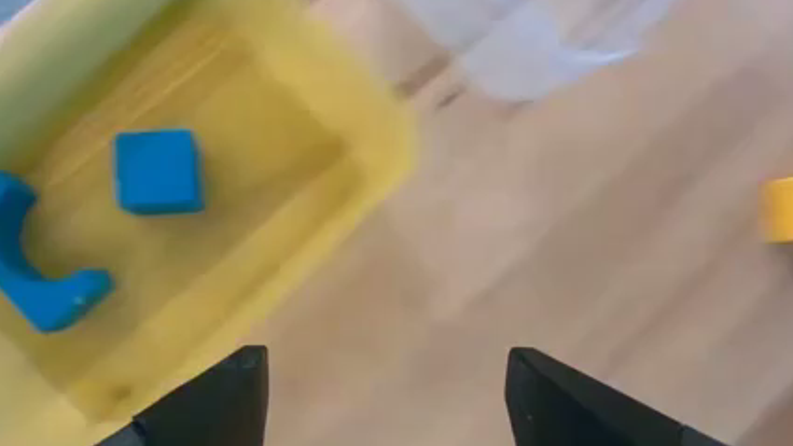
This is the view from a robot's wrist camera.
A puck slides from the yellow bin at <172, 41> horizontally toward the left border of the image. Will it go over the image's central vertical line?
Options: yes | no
no
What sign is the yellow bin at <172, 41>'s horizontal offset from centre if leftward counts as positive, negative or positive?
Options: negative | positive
positive
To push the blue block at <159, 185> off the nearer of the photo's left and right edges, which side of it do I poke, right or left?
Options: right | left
right
